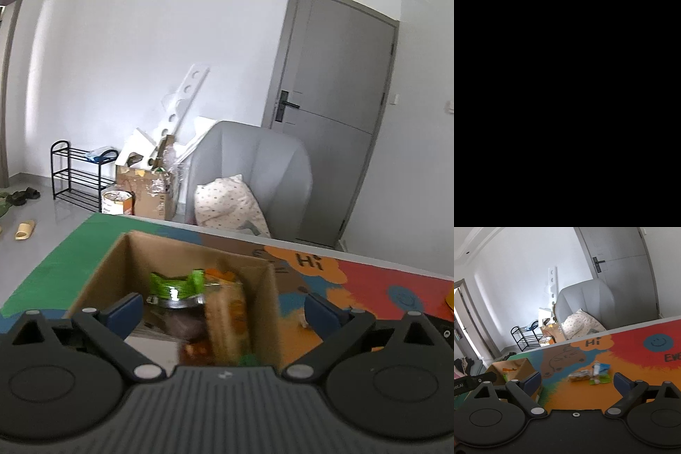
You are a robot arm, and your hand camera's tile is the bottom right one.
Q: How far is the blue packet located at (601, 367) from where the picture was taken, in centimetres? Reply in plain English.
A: The distance between the lens and the blue packet located at (601, 367) is 28.7 cm.
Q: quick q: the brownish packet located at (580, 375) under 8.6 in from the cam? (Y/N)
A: N
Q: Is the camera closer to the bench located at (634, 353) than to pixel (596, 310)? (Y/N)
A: Y
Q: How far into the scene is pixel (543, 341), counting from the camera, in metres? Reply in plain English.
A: In this image, the depth of pixel (543, 341) is roughly 1.885 m.
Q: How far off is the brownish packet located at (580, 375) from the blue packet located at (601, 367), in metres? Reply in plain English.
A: As the crow flies, the blue packet located at (601, 367) to the brownish packet located at (580, 375) is 0.054 m.
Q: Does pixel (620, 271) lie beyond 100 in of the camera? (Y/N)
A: N
